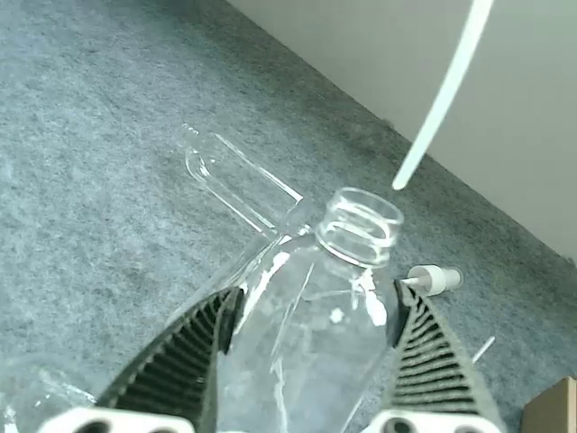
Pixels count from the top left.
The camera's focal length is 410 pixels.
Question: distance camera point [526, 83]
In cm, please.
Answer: 39.8 cm.

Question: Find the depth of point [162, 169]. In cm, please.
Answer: 30.3 cm.

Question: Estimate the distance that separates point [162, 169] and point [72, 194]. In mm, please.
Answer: 65 mm.

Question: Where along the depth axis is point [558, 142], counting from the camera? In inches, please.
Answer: 15.6 in.

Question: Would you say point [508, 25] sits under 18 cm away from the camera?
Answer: No.

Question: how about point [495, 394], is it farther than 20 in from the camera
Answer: No.

